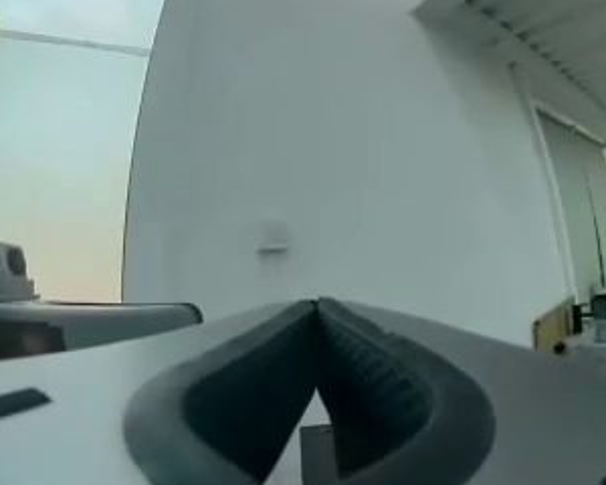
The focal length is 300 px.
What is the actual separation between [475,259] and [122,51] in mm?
1683

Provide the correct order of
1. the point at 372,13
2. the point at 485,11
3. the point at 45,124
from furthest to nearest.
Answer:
the point at 485,11, the point at 372,13, the point at 45,124

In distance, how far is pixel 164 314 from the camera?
154mm

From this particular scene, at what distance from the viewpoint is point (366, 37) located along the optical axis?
106.3 centimetres

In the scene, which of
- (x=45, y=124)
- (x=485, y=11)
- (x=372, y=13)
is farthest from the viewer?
(x=485, y=11)

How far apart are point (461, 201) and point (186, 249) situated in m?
1.10

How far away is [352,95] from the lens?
996 millimetres

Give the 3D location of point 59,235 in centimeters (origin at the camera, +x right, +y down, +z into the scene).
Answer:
(-77.3, 2.2, 85.6)

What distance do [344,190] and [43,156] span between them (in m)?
1.01

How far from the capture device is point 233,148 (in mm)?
792

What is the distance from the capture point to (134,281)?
2.200 feet

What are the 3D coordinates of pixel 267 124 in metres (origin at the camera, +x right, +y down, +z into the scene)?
(-0.108, -0.341, 0.842)

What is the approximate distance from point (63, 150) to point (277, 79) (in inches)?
30.22

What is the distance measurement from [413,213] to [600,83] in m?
3.41

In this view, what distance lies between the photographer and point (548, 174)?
5.618ft

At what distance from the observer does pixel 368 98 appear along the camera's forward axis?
1.03 metres

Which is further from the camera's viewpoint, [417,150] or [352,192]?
[417,150]

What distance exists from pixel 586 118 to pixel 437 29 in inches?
116.99

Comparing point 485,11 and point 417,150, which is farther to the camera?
point 485,11

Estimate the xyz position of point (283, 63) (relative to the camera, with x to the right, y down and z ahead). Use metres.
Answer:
(-0.070, -0.576, 0.877)

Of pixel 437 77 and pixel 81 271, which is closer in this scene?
pixel 81 271

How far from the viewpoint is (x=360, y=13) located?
106.5 cm

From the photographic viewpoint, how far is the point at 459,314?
3.780 feet
